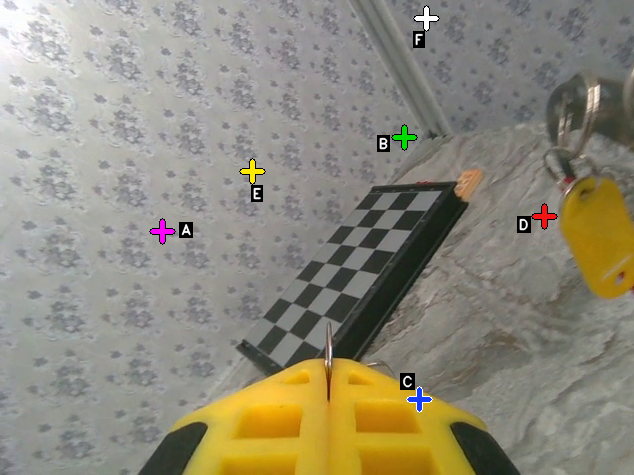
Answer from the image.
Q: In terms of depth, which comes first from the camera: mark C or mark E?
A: mark C
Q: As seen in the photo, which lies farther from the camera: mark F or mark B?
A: mark B
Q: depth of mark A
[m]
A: about 0.57 meters
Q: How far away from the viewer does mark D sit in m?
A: about 0.46 meters
